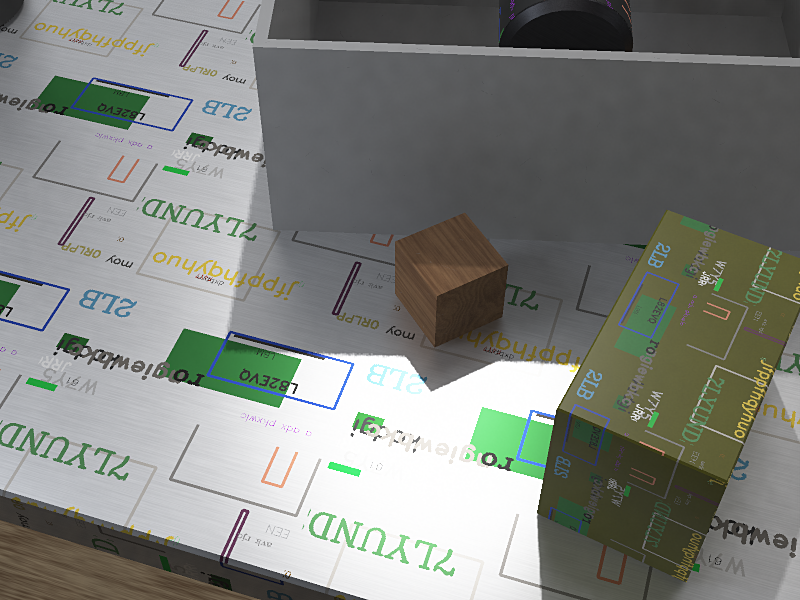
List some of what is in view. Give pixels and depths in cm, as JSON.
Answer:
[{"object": "box", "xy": [670, 393], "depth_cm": 45.9}]

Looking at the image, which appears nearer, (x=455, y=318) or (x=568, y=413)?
(x=568, y=413)

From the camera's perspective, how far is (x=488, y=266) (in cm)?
55.7

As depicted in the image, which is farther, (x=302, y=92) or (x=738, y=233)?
(x=738, y=233)

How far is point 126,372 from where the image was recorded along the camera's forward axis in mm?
565

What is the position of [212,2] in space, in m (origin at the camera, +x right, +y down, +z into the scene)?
(-0.118, -0.188, 0.749)

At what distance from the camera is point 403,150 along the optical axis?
0.576m

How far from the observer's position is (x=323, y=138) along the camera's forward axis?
1.878ft

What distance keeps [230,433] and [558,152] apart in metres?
0.205

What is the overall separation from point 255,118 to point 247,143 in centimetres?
2.1

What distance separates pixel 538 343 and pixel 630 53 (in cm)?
14.4

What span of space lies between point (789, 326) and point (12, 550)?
945mm

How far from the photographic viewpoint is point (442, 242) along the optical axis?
566mm

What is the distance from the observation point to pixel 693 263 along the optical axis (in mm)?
502

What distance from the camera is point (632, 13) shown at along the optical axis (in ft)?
2.424

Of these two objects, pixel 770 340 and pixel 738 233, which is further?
pixel 738 233

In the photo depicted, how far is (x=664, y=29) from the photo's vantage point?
2.391 ft

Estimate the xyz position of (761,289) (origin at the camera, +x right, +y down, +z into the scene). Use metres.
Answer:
(0.150, -0.004, 0.493)
